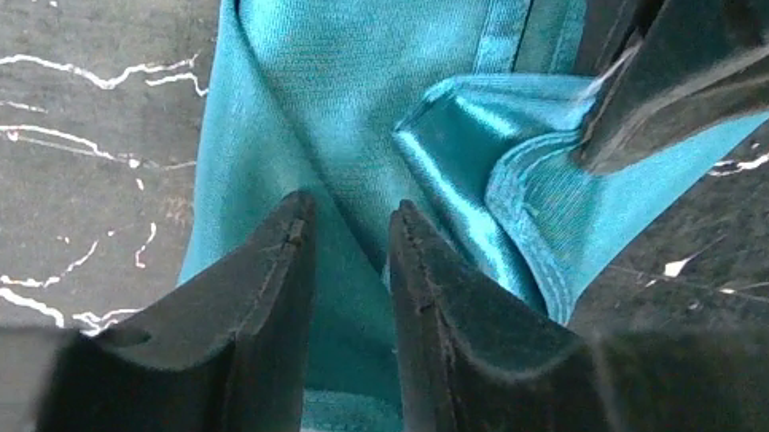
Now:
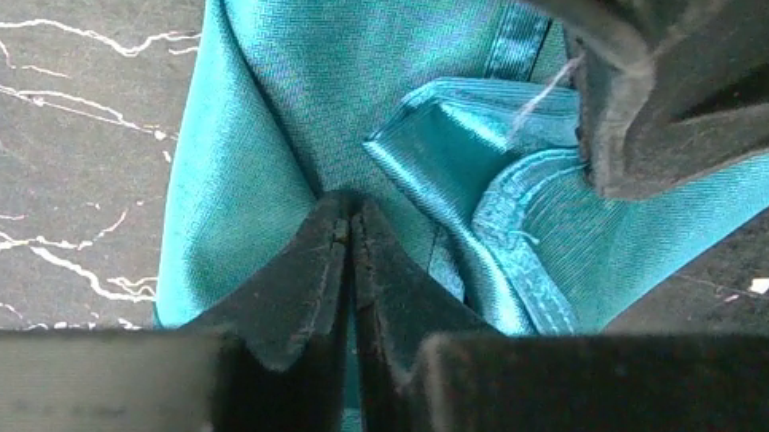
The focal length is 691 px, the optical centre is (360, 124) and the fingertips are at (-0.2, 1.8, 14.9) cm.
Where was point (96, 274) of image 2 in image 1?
[61, 312]
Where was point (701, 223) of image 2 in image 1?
[639, 207]
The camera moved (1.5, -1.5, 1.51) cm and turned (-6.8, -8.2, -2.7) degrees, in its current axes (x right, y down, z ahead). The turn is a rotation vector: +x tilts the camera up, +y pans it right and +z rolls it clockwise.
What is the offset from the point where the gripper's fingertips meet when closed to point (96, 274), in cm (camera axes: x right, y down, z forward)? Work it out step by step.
Same point in image 1: (61, 312)
Lens distortion: small
With the camera's turn undone = (61, 312) rotated by (6.8, 8.2, 2.7) degrees = (172, 208)
Parallax in x = 172 − 96 = 76 px
Pixels from centre = 172 − 360 = -188 px
Depth = (focal length × move right − pixels from centre × move ahead) / parallax = (691 × 1.5 − (-188) × 1.51) / 76 = (1036.5 − (-283.88)) / 76 = 1320.38 / 76 = 17.4 cm
Right of the camera = (x − centre x) × depth / focal length = (96 − 360) × 17.4 / 691 = -6.6 cm
Down from the camera = (y − centre y) × depth / focal length = (274 − 124) × 17.4 / 691 = 3.8 cm
From the fingertips = (right, down, depth) − fingertips = (-6.6, 3.8, 17.4) − (-0.2, 1.8, 14.9) = (-6.4, 2.0, 2.5) cm
Between the fingers? no
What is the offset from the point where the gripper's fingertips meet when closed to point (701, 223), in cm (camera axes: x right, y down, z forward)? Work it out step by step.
Same point in image 1: (639, 207)
Lens distortion: small
With the camera's turn undone = (639, 207) rotated by (6.8, 8.2, 2.7) degrees = (756, 144)
Parallax in y = 144 − 223 = -79 px
Pixels from centre = 144 − 124 = 20 px
Depth = (focal length × move down − pixels from centre × move ahead) / parallax = (691 × (-1.5) − 20 × 1.51) / (-79) = (-1036.5 − 30.2) / (-79) = -1066.7 / (-79) = 13.5 cm
Right of the camera = (x − centre x) × depth / focal length = (701 − 360) × 13.5 / 691 = 6.7 cm
Down from the camera = (y − centre y) × depth / focal length = (223 − 124) × 13.5 / 691 = 1.9 cm
From the fingertips = (right, down, depth) − fingertips = (6.7, 1.9, 13.5) − (-0.2, 1.8, 14.9) = (6.9, 0.1, -1.4) cm
Between the fingers? no
